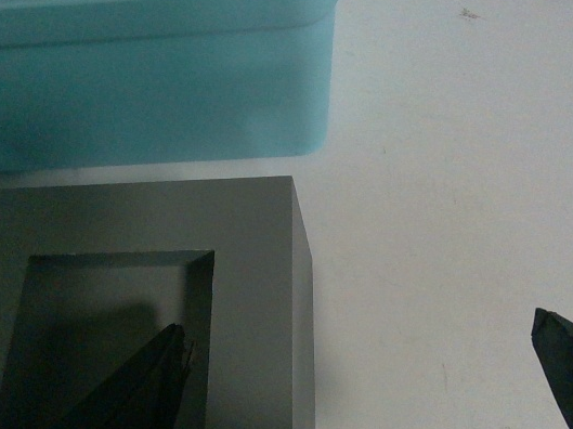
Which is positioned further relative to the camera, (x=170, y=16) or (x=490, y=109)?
(x=490, y=109)

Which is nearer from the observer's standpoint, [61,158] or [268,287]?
[268,287]

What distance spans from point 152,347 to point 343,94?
170 mm

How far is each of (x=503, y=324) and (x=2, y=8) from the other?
0.654 feet

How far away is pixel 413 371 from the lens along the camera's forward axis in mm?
170

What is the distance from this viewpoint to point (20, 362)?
109 mm

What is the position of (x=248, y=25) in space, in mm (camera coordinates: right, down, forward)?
(-11, -53, 124)

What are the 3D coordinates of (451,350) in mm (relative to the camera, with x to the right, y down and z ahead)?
(67, 56, 171)

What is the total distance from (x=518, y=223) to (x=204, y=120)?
14.3cm

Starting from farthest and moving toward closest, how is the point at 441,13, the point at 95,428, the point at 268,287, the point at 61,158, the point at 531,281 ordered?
the point at 441,13 → the point at 61,158 → the point at 531,281 → the point at 268,287 → the point at 95,428

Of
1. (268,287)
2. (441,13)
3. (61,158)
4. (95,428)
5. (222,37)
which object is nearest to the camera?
(95,428)

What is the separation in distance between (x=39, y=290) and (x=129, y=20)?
0.077 meters

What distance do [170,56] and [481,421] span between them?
0.172 m

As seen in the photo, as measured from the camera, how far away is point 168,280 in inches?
4.69

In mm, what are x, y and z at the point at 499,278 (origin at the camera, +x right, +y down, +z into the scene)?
(91, 28, 179)

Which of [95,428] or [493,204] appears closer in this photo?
[95,428]

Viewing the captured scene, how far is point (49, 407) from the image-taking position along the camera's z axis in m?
0.110

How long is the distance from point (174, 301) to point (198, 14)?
0.256 feet

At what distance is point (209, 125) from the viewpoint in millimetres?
178

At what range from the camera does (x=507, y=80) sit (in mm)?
215

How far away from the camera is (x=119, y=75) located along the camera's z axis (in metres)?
0.145

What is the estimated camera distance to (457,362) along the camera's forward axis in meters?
0.169

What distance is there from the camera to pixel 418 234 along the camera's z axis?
0.191 metres
